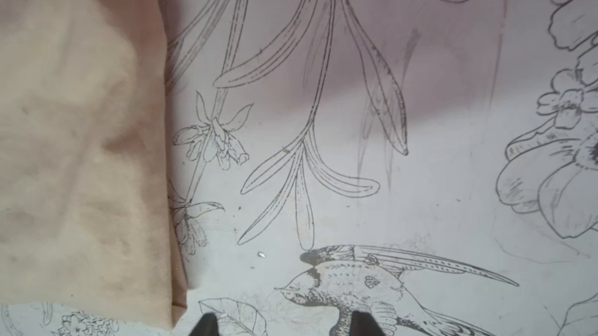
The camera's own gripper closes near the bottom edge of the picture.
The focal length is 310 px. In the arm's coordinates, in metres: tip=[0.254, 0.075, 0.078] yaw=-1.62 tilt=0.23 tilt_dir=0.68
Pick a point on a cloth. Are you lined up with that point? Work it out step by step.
Cloth: at (7, 181)
Where the gripper would land: (311, 216)
Offset right in the picture ≈ -0.147 m
Offset up in the picture ≈ 0.019 m
Picture right, in the arm's axes = (cos(yaw), sin(yaw)) = (cos(-1.62), sin(-1.62)) = (-0.049, -0.999)
Picture up, in the arm's axes = (-sin(yaw), cos(yaw)) = (0.999, -0.049)
Move = offset right * picture right + offset up * picture up = -0.147 * (-0.049, -0.999) + 0.019 * (0.999, -0.049) = (0.026, 0.146) m
New position = tip + move = (0.254, 0.075) + (0.026, 0.146) = (0.280, 0.221) m
Length of the move = sqrt(0.026^2 + 0.146^2) = 0.148 m
Lined up (within 0.02 m)? 0.148 >= 0.02, so no
